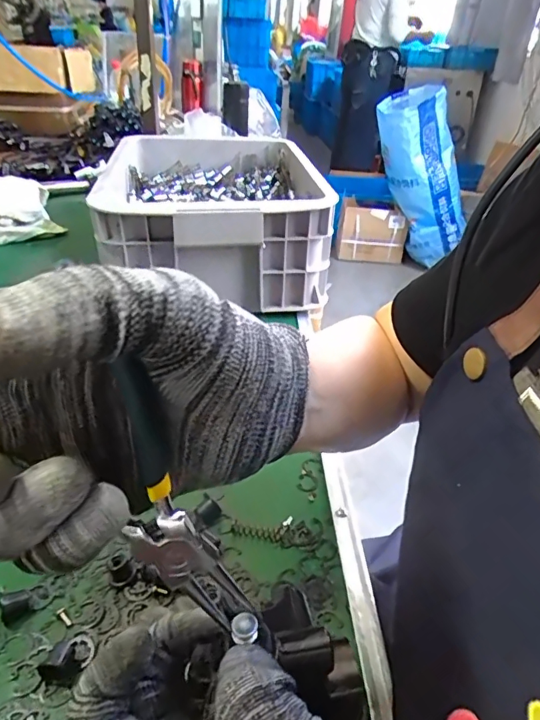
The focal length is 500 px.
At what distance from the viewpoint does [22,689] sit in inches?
11.03

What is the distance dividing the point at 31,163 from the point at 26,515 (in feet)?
3.18

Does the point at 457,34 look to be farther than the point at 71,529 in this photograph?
Yes

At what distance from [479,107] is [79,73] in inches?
59.83

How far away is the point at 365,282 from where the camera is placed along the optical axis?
2.35 metres

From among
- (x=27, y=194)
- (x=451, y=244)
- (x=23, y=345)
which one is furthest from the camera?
(x=451, y=244)

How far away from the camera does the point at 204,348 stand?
0.469 feet

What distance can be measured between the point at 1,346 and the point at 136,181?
713 millimetres

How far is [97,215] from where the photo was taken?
0.54m

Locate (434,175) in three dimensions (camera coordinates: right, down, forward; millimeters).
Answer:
(577, -650, 1741)

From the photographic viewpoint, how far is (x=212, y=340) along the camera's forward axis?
144mm

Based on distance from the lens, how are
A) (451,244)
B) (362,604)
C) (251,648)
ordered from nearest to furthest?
(251,648)
(362,604)
(451,244)

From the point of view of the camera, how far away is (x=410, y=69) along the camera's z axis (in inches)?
68.53

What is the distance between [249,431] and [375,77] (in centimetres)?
197.9

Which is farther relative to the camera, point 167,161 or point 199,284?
point 167,161

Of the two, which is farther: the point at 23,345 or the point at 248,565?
the point at 248,565

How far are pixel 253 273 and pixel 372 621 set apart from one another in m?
0.41

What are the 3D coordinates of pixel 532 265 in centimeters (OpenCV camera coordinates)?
(12.1, -4.4, 22.9)

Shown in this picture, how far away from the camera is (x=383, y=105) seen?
164.6 cm

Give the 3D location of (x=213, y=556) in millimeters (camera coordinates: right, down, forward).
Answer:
(-20, 71, 179)

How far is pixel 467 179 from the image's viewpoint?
2.03 metres

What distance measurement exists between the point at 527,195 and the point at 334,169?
2132mm

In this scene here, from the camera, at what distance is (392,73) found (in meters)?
1.82
